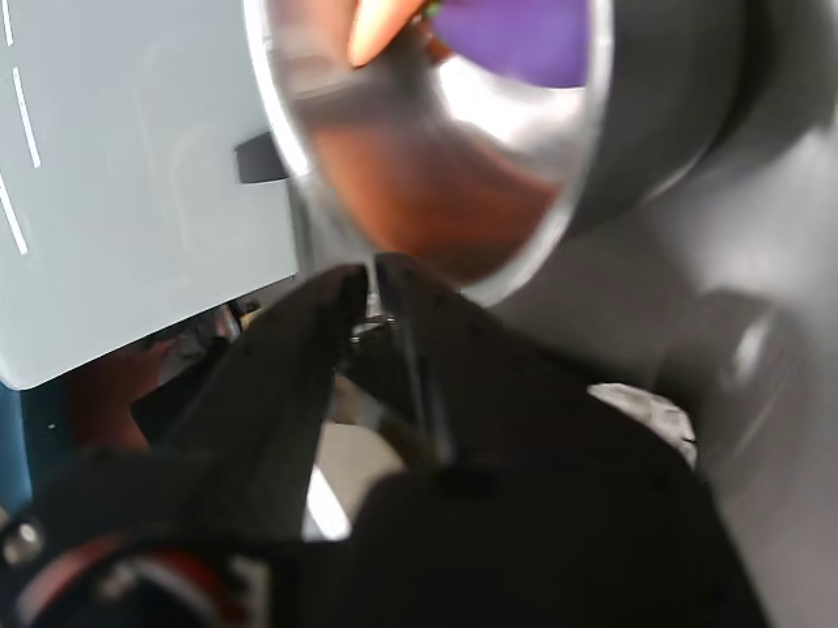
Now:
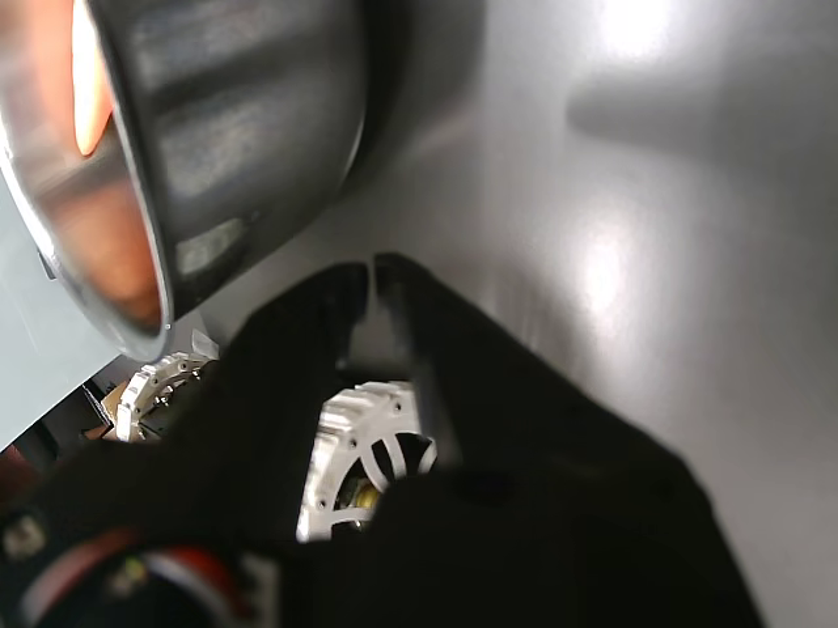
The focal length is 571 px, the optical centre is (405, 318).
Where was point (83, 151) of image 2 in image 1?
[354, 60]
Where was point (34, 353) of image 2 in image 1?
[196, 256]
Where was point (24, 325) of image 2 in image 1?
[193, 224]
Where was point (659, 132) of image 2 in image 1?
out of view
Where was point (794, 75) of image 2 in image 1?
out of view
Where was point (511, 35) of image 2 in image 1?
out of view
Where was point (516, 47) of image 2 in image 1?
out of view
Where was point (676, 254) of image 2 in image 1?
out of view
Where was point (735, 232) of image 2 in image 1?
out of view
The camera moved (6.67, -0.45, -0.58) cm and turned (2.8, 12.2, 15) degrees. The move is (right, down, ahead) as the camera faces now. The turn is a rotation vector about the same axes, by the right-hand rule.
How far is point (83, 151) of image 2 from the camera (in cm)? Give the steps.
Same point in image 1: (354, 60)
Lens distortion: too large to triangulate
Depth by eye ~ 25.3 cm
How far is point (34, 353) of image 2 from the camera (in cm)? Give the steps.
Same point in image 1: (196, 256)
Lens distortion: too large to triangulate
Depth by eye ~ 48.0 cm
